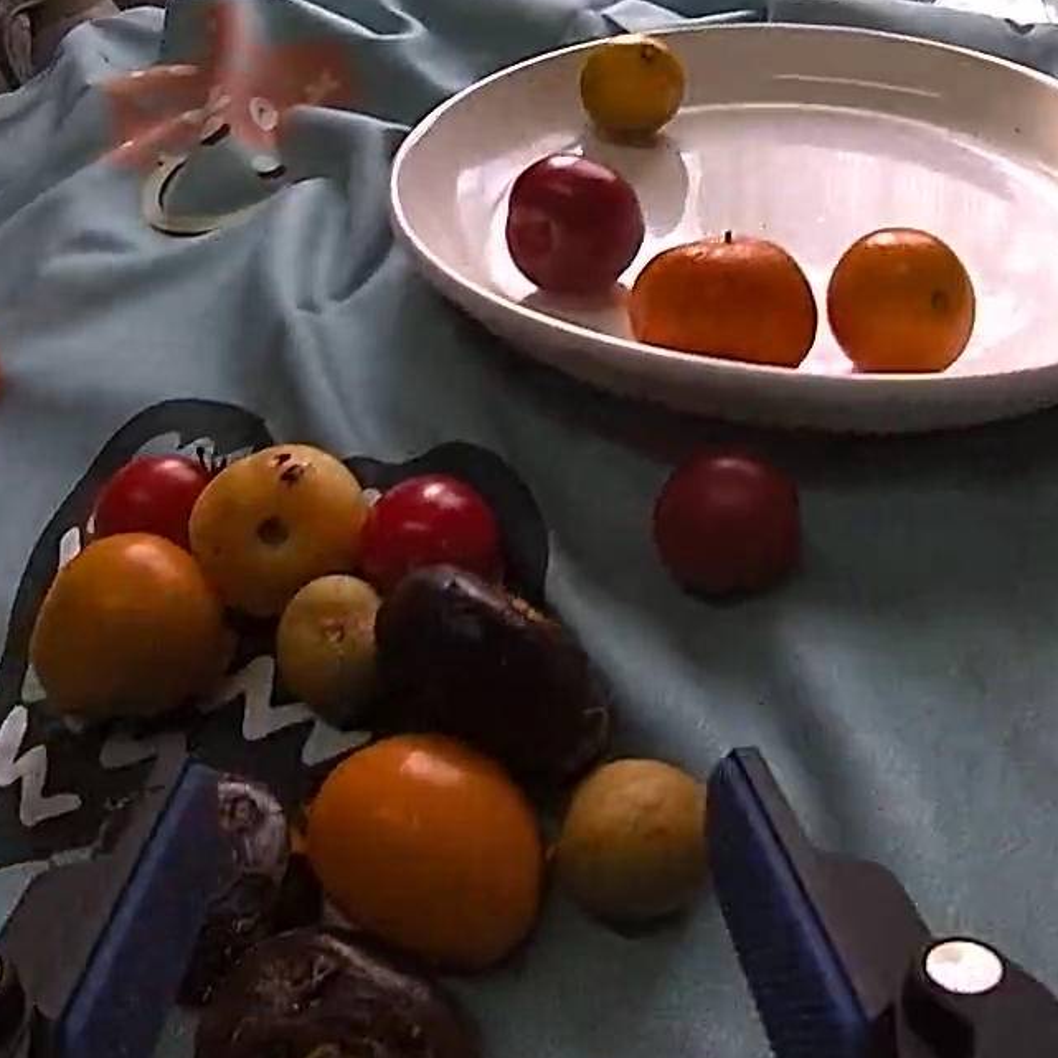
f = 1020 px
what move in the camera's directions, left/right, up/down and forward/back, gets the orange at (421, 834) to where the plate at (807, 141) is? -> right by 5.2 inches / up by 7.3 inches / forward by 7.6 inches
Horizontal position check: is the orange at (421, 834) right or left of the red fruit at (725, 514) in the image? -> left
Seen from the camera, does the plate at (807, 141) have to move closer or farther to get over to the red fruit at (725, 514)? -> closer
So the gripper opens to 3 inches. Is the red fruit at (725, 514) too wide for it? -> no
